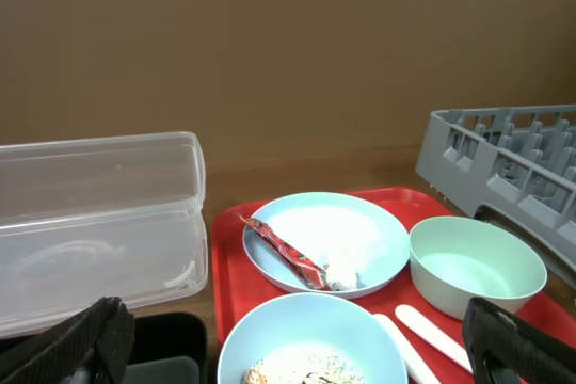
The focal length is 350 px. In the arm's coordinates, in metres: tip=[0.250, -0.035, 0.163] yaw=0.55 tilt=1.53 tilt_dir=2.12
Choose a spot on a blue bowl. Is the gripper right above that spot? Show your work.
Blue bowl: pixel (314, 336)
Going straight down, the gripper lands: below the image
Error right in the image ≈ 0.016 m
Error up in the image ≈ 0.112 m
Image right, in the arm's axes = (cos(yaw), sin(yaw)) = (cos(0.55), sin(0.55)) = (0.853, 0.523)
Image up, in the arm's axes = (-sin(yaw), cos(yaw)) = (-0.523, 0.853)
Move = error right × image right + error up × image up = 0.016 × (0.853, 0.523) + 0.112 × (-0.523, 0.853) = (-0.045, 0.104) m
Goal = tip + move = (0.250, -0.035) + (-0.045, 0.104) = (0.205, 0.069) m
Length of the move = √((-0.045)² + 0.104²) = 0.113 m
Lined up (within 0.02 m)? 0.113 ≥ 0.02, so no
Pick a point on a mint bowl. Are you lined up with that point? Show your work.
Mint bowl: pixel (474, 268)
Going straight down, the gripper lands: below the image
Error right in the image ≈ 0.190 m
Error up in the image ≈ 0.217 m
Image right, in the arm's axes = (cos(yaw), sin(yaw)) = (cos(0.55), sin(0.55)) = (0.853, 0.523)
Image up, in the arm's axes = (-sin(yaw), cos(yaw)) = (-0.523, 0.853)
Move = error right × image right + error up × image up = 0.190 × (0.853, 0.523) + 0.217 × (-0.523, 0.853) = (0.049, 0.284) m
Goal = tip + move = (0.250, -0.035) + (0.049, 0.284) = (0.299, 0.249) m
Length of the move = √(0.049² + 0.284²) = 0.288 m
Lined up (within 0.02 m)? 0.288 ≥ 0.02, so no
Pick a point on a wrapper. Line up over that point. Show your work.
Wrapper: pixel (292, 256)
Going straight down, the gripper lands: below the image
Error right in the image ≈ -0.002 m
Error up in the image ≈ 0.223 m
Image right, in the arm's axes = (cos(yaw), sin(yaw)) = (cos(0.55), sin(0.55)) = (0.853, 0.523)
Image up, in the arm's axes = (-sin(yaw), cos(yaw)) = (-0.523, 0.853)
Move = error right × image right + error up × image up = -0.002 × (0.853, 0.523) + 0.223 × (-0.523, 0.853) = (-0.118, 0.189) m
Goal = tip + move = (0.250, -0.035) + (-0.118, 0.189) = (0.132, 0.154) m
Length of the move = √((-0.118)² + 0.189²) = 0.223 m
Already lined up (within 0.02 m)? 0.223 ≥ 0.02, so no
